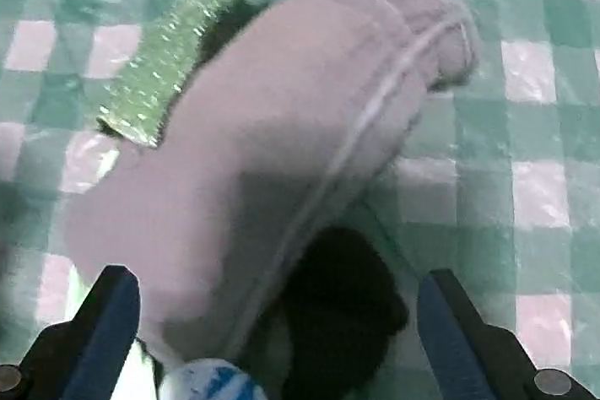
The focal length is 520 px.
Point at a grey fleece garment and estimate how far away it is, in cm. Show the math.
Pixel: (282, 128)
Opposite edges: (197, 73), (342, 212)
Apparent span = sqrt((342 - 197)^2 + (212 - 73)^2) = 201 px
Physical span ≈ 8.6 cm
Distance from the camera = focal length * physical span / apparent span = 520 * 8.6 / 201 = 22.2 cm
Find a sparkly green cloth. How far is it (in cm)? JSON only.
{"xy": [146, 86], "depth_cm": 22.1}
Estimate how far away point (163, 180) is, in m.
0.21
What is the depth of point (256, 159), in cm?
21.2
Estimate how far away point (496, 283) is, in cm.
22.5
